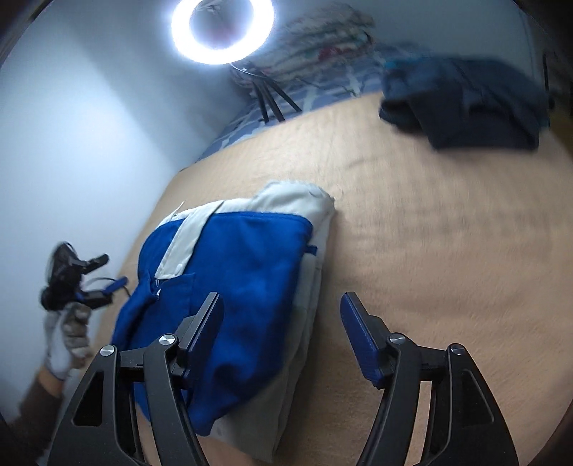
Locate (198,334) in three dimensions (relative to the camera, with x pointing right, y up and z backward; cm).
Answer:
(-3.3, -3.7, -7.6)

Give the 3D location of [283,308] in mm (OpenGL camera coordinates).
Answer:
(0, -46, -143)

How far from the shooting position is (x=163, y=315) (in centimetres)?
17.9

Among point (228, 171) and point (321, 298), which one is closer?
point (321, 298)

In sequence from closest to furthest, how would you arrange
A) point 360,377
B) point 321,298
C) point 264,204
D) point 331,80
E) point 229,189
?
point 360,377 → point 321,298 → point 264,204 → point 229,189 → point 331,80

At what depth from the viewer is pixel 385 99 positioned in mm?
216

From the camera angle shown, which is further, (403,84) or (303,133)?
(303,133)

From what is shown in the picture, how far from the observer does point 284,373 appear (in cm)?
13.0

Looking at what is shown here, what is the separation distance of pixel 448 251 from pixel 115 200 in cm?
69.6

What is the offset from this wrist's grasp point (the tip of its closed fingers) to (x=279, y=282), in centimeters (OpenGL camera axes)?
(-0.4, 0.6, -2.3)

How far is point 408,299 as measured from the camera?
0.133 metres

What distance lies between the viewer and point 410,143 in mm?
223

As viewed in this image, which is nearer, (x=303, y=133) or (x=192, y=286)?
(x=192, y=286)

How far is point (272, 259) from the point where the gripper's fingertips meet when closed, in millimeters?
45

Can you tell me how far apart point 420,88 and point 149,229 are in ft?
1.980

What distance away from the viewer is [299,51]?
0.724m

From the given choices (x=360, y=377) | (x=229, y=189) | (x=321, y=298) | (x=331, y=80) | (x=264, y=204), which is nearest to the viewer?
(x=360, y=377)

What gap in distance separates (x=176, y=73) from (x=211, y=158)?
51.8 centimetres

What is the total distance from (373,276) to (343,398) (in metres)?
0.094

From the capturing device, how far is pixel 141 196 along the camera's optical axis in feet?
1.823

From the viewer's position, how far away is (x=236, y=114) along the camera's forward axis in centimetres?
95.4

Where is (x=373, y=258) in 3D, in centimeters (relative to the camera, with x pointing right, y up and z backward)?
(7.3, -1.6, -16.8)

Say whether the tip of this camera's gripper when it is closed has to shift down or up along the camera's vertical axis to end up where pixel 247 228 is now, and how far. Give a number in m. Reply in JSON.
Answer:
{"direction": "up", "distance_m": 0.046}

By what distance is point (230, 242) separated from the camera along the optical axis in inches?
7.86

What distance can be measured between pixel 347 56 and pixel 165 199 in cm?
94.4

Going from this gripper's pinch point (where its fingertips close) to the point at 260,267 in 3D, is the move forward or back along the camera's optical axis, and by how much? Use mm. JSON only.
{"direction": "forward", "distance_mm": 38}

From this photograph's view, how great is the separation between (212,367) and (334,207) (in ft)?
0.605
